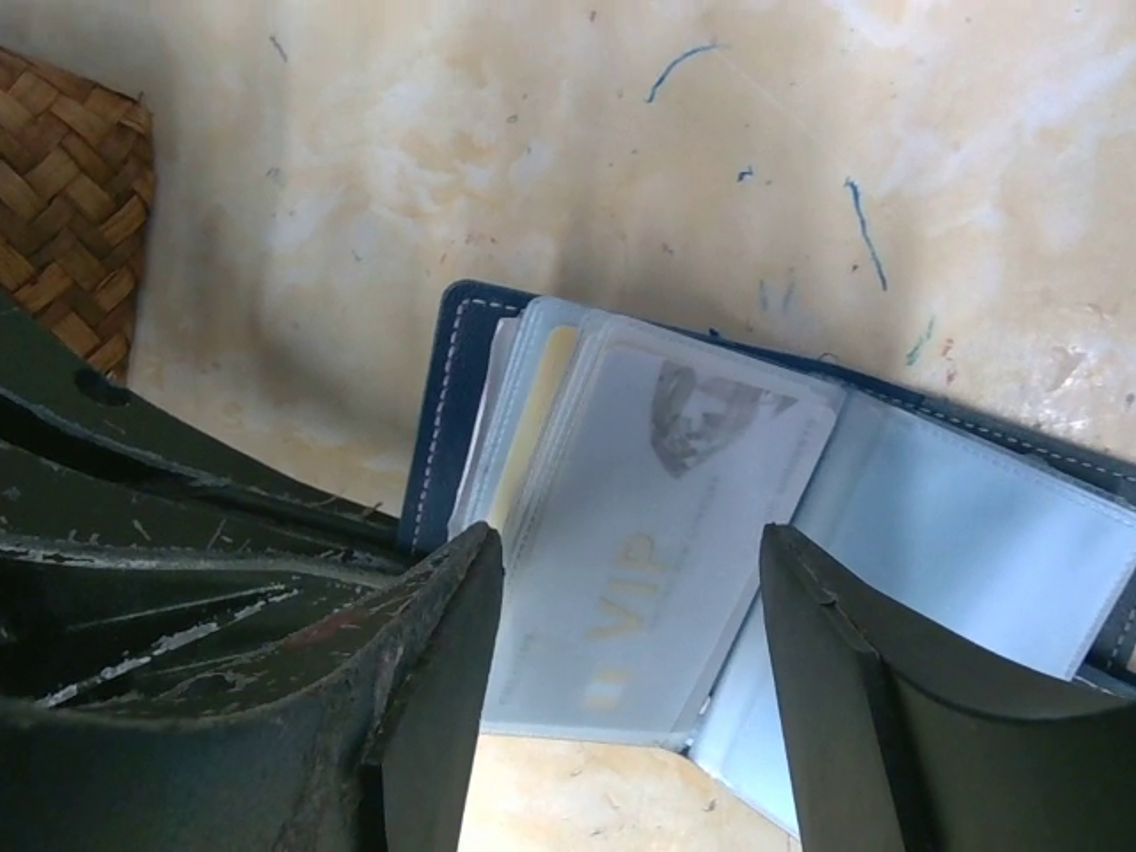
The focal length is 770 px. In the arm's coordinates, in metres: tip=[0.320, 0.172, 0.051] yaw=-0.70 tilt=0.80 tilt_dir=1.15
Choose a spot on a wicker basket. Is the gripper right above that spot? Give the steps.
Wicker basket: pixel (25, 142)
Spot straight below the gripper: (642, 530)
Offset right in the image ~ -0.143 m
Offset up in the image ~ 0.081 m
Image right, in the arm's axes = (cos(yaw), sin(yaw)) = (cos(-0.70), sin(-0.70)) = (0.765, -0.644)
Image up, in the arm's axes = (-sin(yaw), cos(yaw)) = (0.644, 0.765)
Move = offset right * image right + offset up * image up = -0.143 * (0.765, -0.644) + 0.081 * (0.644, 0.765) = (-0.057, 0.154) m
Target = tip + move = (0.320, 0.172) + (-0.057, 0.154) = (0.263, 0.326) m
Distance to move = sqrt((-0.057)**2 + 0.154**2) = 0.164 m
Lined up (within 0.02 m)? 0.164 >= 0.02, so no
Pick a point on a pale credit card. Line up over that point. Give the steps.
Pale credit card: pixel (700, 426)
Spot straight below the gripper: (642, 530)
Offset right in the image ~ 0.011 m
Offset up in the image ~ 0.021 m
Image right, in the arm's axes = (cos(yaw), sin(yaw)) = (cos(-0.70), sin(-0.70)) = (0.765, -0.644)
Image up, in the arm's axes = (-sin(yaw), cos(yaw)) = (0.644, 0.765)
Move = offset right * image right + offset up * image up = 0.011 * (0.765, -0.644) + 0.021 * (0.644, 0.765) = (0.022, 0.009) m
Target = tip + move = (0.320, 0.172) + (0.022, 0.009) = (0.342, 0.181) m
Distance to move = sqrt(0.022**2 + 0.009**2) = 0.024 m
Lined up already (within 0.02 m)? 0.024 >= 0.02, so no
